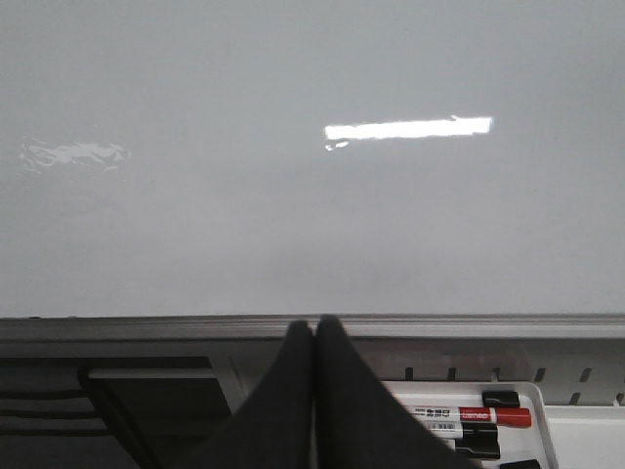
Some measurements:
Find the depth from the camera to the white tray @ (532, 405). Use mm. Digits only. 448
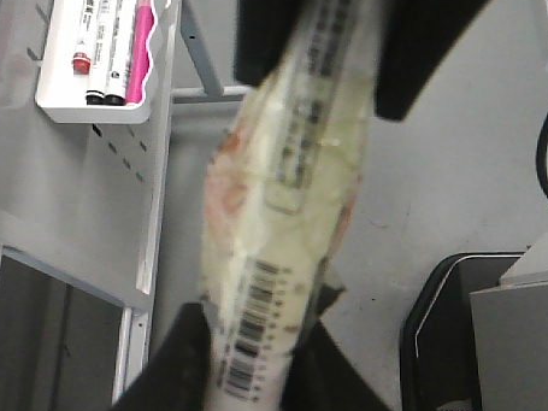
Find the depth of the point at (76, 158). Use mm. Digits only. 500
